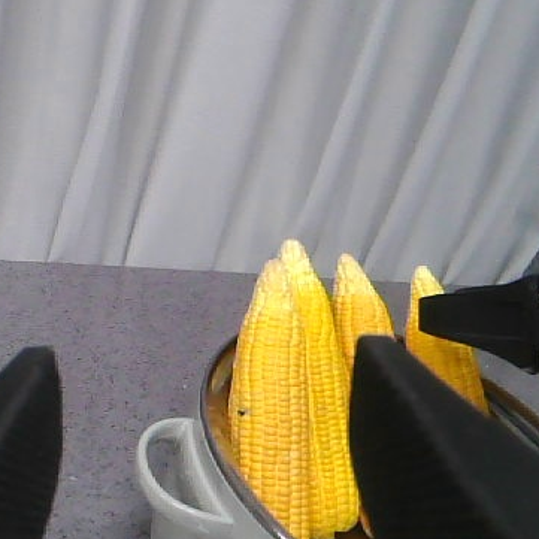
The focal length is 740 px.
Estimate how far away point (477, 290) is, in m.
0.449
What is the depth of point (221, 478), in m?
0.369
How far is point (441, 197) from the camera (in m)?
0.940
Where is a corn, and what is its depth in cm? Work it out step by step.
Pixel: (335, 497)
Opposite edges: (307, 254), (338, 530)
Size in pixels = √((338 − 307)² + (530 − 254)²) = 278 px
Real size ≈ 16.9 cm
Depth = focal length × real size / size in pixels = 740 × 16.9 / 278 = 45.0 cm
